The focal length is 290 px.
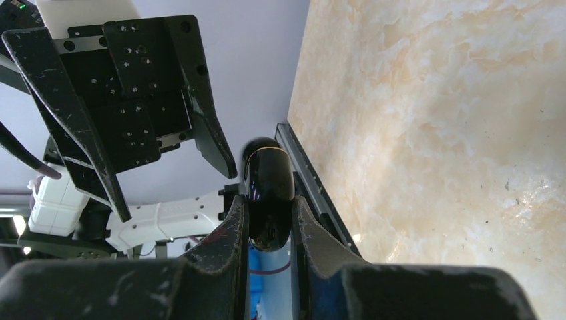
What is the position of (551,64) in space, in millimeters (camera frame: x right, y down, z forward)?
(158, -58, 168)

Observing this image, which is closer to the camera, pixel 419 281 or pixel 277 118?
pixel 419 281

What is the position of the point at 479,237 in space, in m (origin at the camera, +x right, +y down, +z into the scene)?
(0.142, 0.054, 0.206)

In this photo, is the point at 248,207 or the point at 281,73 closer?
the point at 248,207

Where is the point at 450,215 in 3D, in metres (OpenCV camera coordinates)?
(0.136, 0.043, 0.233)

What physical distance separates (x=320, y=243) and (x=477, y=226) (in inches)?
7.06

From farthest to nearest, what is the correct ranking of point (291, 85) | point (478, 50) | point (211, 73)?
point (291, 85) > point (211, 73) > point (478, 50)

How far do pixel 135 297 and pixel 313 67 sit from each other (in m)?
0.56

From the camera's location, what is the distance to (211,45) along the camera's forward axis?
25.17 inches

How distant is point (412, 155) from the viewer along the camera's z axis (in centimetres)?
27.7

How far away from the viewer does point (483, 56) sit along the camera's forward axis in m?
0.21

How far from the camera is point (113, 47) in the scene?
190 mm

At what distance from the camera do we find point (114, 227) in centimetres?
46.6

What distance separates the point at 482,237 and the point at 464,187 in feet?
0.13

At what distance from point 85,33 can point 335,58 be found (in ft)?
1.14

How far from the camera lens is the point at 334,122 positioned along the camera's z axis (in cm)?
45.0

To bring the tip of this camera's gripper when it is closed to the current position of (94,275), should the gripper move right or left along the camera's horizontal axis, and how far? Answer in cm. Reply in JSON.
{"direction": "left", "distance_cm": 1.8}

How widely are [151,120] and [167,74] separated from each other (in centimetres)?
3.7

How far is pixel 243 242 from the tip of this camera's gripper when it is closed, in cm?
5.9

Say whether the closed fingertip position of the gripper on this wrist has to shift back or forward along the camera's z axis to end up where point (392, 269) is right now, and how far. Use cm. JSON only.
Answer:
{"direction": "back", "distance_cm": 11.5}

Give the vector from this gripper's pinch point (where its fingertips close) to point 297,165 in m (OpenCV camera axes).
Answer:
(0.033, -0.013, 0.453)

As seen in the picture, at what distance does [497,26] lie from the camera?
200 mm

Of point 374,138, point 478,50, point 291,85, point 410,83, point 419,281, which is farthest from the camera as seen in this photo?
point 291,85

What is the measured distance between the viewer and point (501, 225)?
192 mm

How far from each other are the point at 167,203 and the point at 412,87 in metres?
0.41

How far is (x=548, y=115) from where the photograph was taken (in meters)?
0.17

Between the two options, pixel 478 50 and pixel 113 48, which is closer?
pixel 113 48
